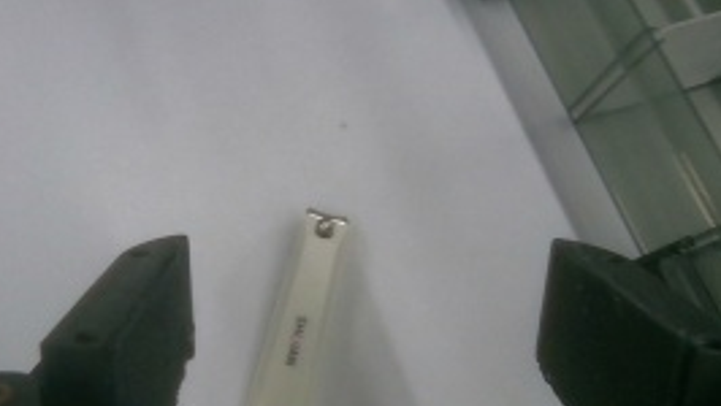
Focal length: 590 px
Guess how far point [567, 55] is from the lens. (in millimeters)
About 175 mm
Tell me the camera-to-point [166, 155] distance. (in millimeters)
About 155 mm
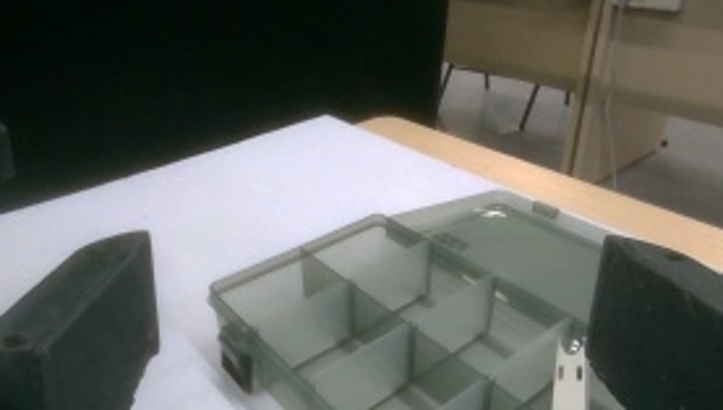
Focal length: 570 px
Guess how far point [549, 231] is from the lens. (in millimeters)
About 429 mm
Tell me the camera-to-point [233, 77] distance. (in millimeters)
About 980 mm
